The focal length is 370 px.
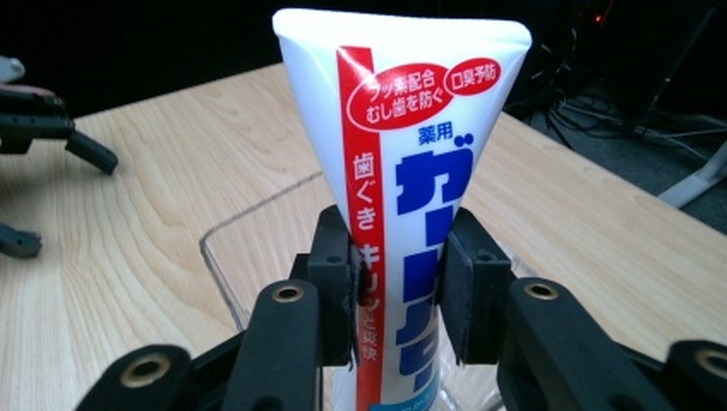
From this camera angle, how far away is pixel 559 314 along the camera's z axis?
6.1 centimetres

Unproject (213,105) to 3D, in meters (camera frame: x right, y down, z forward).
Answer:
(-0.169, -0.113, 0.421)

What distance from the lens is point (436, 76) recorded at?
0.220 ft

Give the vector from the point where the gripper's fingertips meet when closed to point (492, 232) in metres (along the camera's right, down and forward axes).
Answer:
(0.093, 0.015, 0.180)

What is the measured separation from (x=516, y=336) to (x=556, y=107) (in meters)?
1.81

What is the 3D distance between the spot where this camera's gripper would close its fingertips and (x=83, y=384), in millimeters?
216

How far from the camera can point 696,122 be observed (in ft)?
5.06

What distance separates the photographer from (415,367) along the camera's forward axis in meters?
0.10

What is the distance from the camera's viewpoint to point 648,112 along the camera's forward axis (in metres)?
1.59

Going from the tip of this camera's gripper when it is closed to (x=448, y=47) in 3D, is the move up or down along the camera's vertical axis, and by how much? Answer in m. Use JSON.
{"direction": "up", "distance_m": 0.035}

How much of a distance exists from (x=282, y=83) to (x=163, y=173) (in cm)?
19.1

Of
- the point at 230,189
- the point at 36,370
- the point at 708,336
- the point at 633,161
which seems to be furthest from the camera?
the point at 633,161

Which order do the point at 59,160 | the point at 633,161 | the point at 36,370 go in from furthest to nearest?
the point at 633,161 > the point at 59,160 > the point at 36,370

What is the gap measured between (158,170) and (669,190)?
1537 mm

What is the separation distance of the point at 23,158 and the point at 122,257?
186 mm

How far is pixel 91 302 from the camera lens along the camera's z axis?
245 mm

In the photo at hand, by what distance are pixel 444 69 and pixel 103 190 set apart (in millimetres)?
349

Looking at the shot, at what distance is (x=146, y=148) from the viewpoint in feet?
1.20

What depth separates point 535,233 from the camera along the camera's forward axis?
0.955 ft

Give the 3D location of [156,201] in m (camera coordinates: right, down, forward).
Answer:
(-0.174, -0.003, 0.314)

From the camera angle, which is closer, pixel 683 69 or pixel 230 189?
pixel 230 189

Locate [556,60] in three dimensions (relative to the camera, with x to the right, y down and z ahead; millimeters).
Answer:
(787, -588, 1507)

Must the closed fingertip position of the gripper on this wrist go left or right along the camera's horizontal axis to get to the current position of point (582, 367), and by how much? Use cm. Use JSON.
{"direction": "right", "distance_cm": 2.1}

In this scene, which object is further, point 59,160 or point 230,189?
point 59,160

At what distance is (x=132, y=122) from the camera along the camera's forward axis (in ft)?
1.30

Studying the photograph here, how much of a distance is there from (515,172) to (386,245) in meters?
0.30
